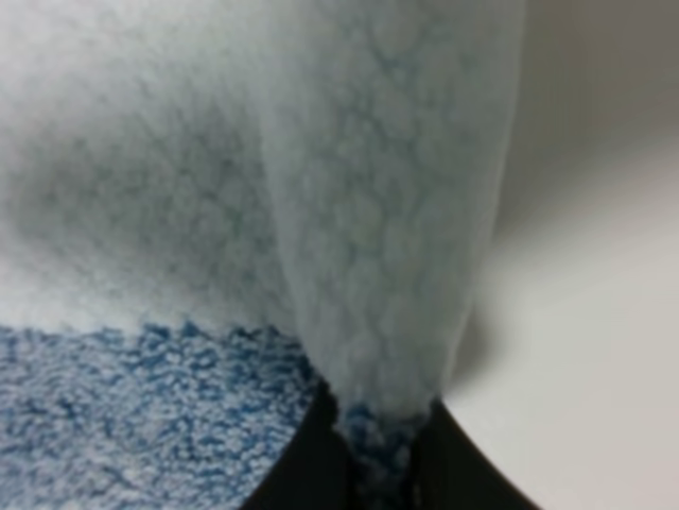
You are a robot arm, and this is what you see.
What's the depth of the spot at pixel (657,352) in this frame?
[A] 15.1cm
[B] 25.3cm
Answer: A
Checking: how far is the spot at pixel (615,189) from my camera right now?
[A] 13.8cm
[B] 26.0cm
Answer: A
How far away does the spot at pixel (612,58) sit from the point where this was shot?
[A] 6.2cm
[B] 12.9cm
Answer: B
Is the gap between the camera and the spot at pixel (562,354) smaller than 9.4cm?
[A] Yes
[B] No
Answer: B
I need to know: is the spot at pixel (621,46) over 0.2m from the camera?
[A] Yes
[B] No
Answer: B
